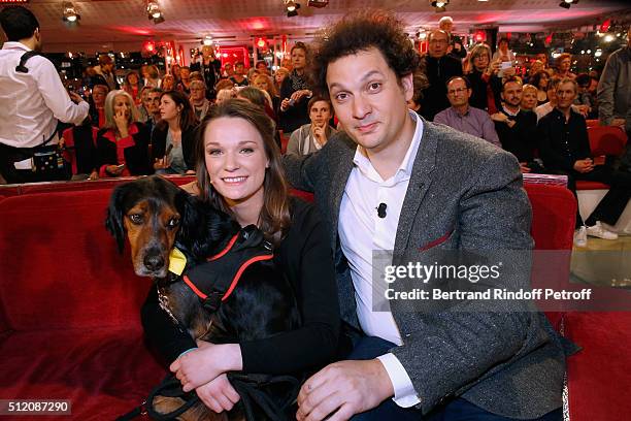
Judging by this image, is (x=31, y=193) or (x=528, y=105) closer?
(x=31, y=193)

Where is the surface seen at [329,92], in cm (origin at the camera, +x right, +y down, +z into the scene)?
(5, -44, 175)

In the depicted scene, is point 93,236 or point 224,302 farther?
point 93,236

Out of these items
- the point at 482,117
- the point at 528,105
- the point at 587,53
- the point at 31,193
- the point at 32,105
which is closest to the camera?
the point at 31,193

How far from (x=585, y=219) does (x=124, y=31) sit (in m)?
16.9

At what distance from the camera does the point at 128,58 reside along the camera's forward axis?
18938 mm

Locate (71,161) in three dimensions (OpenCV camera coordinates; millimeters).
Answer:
(-2841, -571, 5430)

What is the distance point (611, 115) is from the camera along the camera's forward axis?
5.98 meters

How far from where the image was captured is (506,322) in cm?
134

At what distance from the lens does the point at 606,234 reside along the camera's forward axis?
4832mm

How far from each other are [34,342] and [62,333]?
0.39ft

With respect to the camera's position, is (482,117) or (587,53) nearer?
(482,117)

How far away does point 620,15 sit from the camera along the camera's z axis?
51.0 feet

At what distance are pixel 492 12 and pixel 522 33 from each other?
3.93 metres

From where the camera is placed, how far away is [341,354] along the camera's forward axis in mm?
1725

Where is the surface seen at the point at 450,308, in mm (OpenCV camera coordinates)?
(422, 306, 1462)

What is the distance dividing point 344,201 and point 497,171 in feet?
1.92

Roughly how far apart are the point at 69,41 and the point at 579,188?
1971cm

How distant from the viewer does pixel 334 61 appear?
161 centimetres

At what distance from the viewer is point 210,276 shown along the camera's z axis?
1.49 m

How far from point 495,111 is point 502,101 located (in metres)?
0.24

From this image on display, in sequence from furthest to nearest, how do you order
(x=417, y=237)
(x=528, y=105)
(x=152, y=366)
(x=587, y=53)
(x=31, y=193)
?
1. (x=587, y=53)
2. (x=528, y=105)
3. (x=31, y=193)
4. (x=152, y=366)
5. (x=417, y=237)

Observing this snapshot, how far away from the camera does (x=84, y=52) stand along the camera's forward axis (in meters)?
19.8
